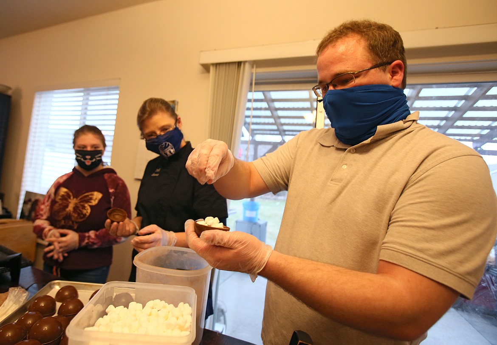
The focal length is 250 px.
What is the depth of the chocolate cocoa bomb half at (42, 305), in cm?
92.0
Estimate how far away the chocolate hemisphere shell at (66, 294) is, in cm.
102.3
